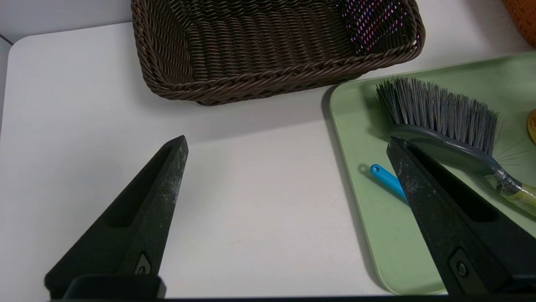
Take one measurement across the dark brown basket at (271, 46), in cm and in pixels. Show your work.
Actual size ≈ 29.0 cm
Edge pixels: (137, 53), (420, 53)
Size in pixels = 420 − 137 = 283 px
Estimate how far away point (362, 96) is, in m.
0.37
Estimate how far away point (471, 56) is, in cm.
39.7
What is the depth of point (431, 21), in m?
0.42
